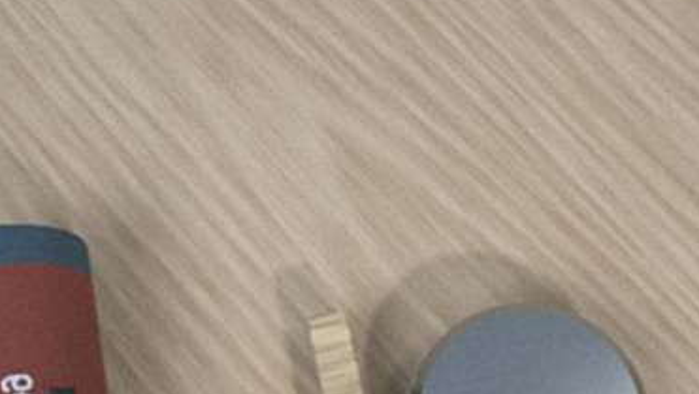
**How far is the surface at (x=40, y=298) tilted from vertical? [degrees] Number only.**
48

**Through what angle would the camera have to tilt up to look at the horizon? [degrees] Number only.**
68

